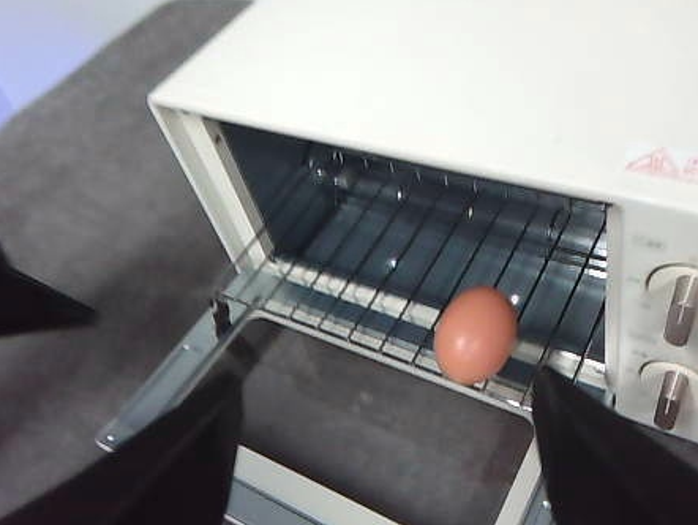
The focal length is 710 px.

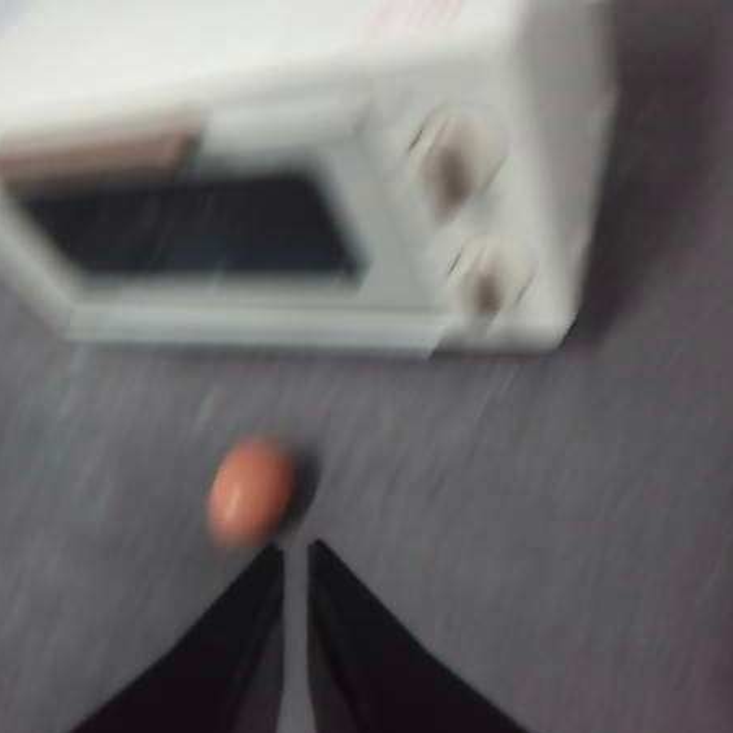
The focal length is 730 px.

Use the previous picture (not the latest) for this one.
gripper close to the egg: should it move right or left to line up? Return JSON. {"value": "right"}
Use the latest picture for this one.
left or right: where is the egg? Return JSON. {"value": "left"}
